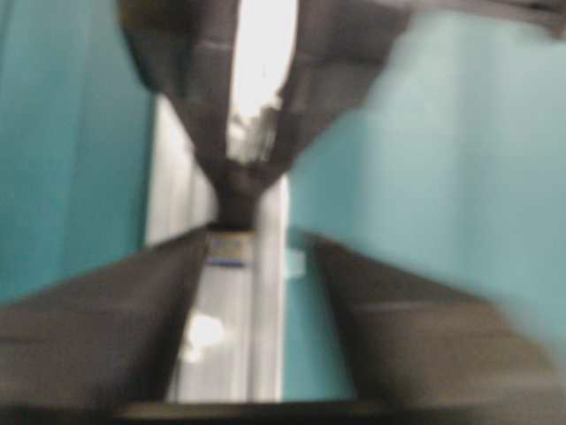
Distance from camera: which is greater, the spot at (x=222, y=371) or the spot at (x=464, y=23)?
Answer:
the spot at (x=464, y=23)
What's the distance from my viewpoint to the spot at (x=320, y=217)?
Answer:
approx. 26.9 cm
How far away from the viewer does the spot at (x=93, y=179) sit?
Answer:
approx. 26.8 cm
